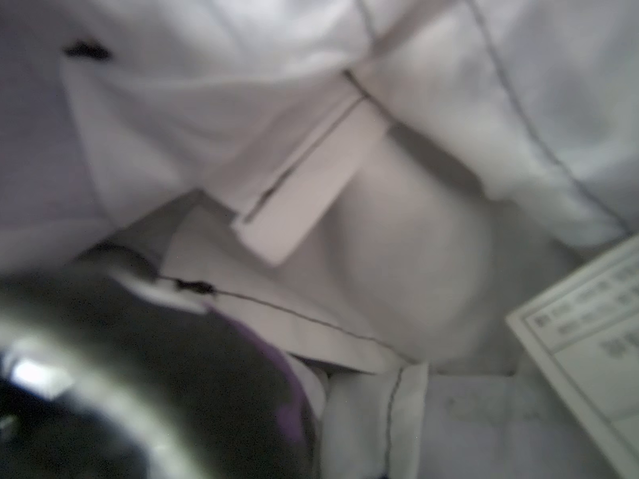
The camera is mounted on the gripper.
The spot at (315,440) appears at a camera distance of 11.0 cm.
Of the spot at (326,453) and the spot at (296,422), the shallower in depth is the spot at (296,422).
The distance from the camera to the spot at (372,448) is 10.7 cm.
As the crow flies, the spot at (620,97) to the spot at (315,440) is 13.2 cm.
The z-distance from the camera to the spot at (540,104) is 5.8 cm.
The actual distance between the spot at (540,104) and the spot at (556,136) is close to 0.8 cm.
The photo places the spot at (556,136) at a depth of 5.9 cm.
